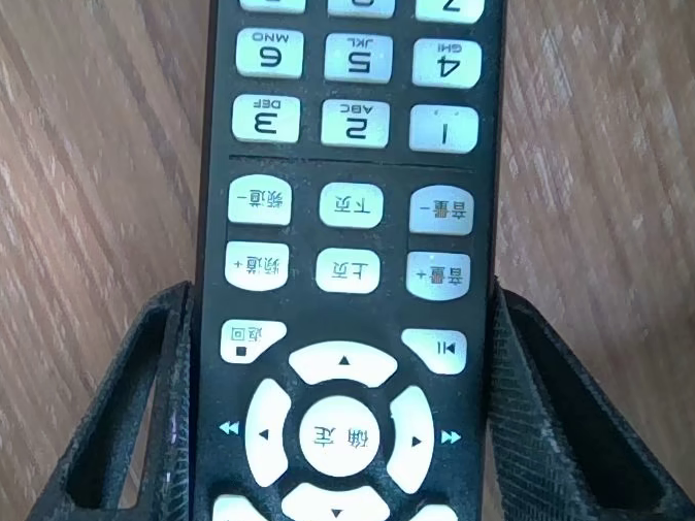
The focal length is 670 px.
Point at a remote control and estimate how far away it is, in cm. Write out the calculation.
Position in the image: (344, 218)
Edge pixels: (196, 312), (487, 326)
Span in the image = sqrt((487 - 196)^2 + (326 - 312)^2) = 291 px
Physical span: about 4.8 cm
Distance from the camera = focal length * physical span / span in the image = 670 * 4.8 / 291 = 11.1 cm
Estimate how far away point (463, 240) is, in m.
0.11
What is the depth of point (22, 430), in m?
0.15
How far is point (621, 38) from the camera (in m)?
0.13
